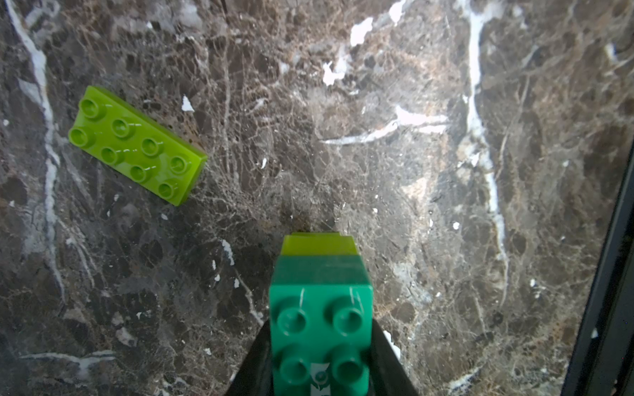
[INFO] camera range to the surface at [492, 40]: 12.5cm.
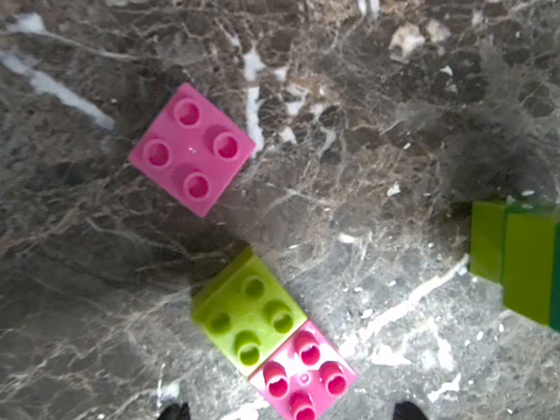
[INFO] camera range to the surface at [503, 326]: 18.2cm.
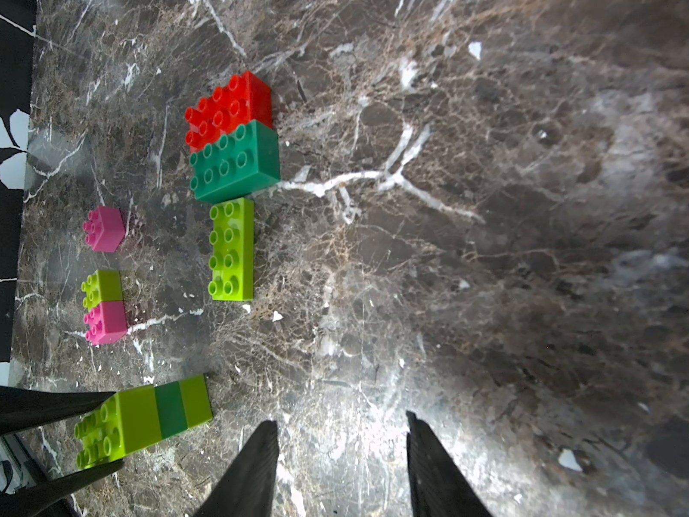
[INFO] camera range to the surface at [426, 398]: 13.2cm.
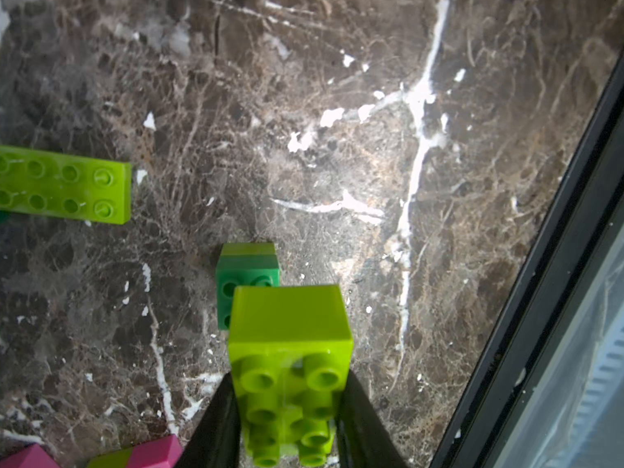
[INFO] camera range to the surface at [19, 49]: 11.9cm.
